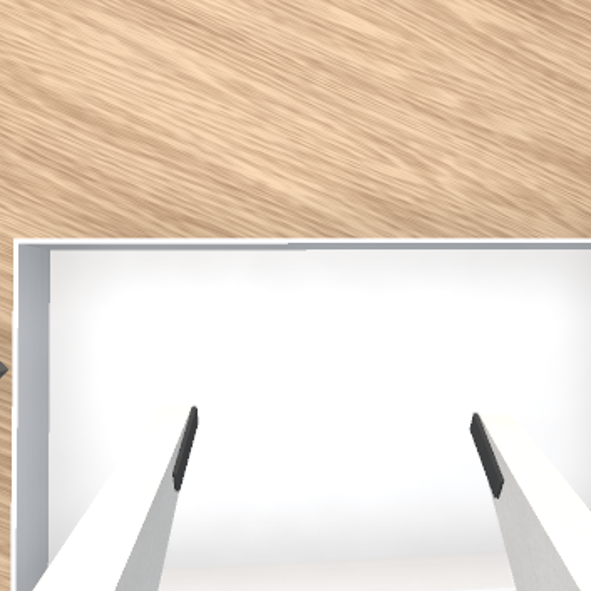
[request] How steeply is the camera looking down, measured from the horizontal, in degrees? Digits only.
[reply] 87
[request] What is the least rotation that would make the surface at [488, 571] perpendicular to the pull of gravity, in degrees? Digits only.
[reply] 90
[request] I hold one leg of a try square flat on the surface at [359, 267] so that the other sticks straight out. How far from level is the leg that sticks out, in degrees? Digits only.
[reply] 90
